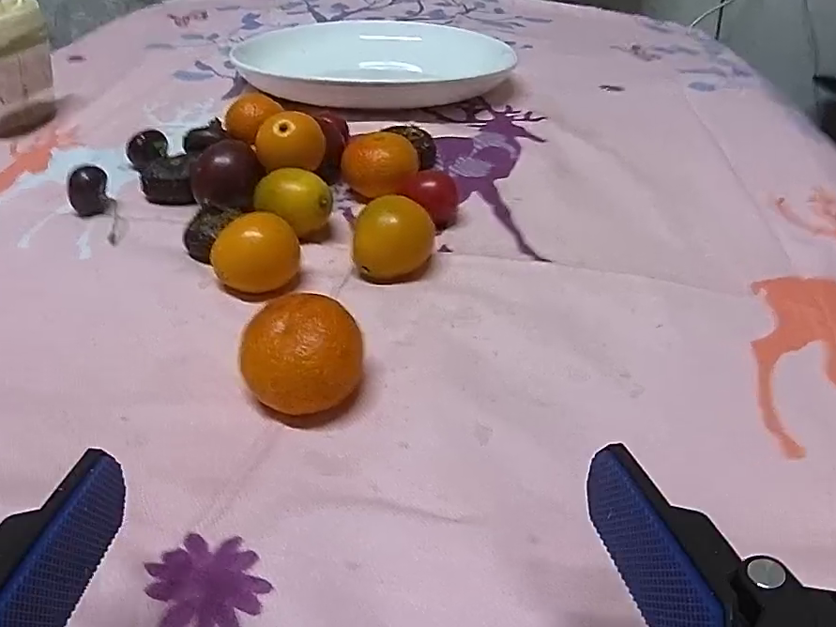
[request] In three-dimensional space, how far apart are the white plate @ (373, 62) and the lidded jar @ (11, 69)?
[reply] 34.3 cm.
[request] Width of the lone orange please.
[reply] 4.3 cm.
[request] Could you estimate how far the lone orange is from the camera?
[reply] 18.8 cm.
